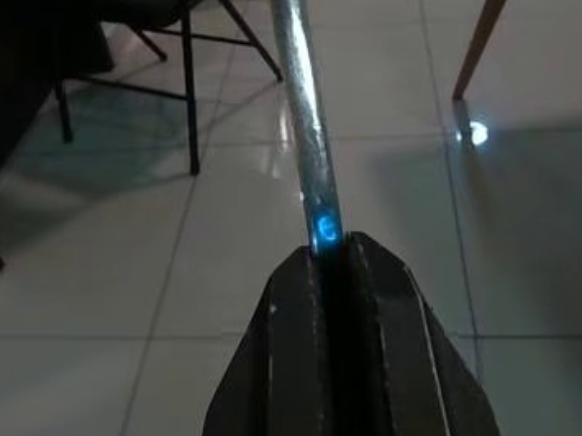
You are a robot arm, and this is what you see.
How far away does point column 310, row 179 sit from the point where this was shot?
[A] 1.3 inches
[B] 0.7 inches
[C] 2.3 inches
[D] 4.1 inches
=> [D]
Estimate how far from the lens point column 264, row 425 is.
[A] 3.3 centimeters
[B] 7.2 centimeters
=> [B]
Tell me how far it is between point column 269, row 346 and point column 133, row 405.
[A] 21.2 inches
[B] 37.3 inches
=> [B]
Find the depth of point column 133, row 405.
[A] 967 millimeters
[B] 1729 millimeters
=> [A]
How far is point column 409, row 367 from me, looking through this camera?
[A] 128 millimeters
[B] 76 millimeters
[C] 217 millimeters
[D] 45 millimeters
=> [B]
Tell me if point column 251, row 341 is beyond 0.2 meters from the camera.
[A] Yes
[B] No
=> [B]
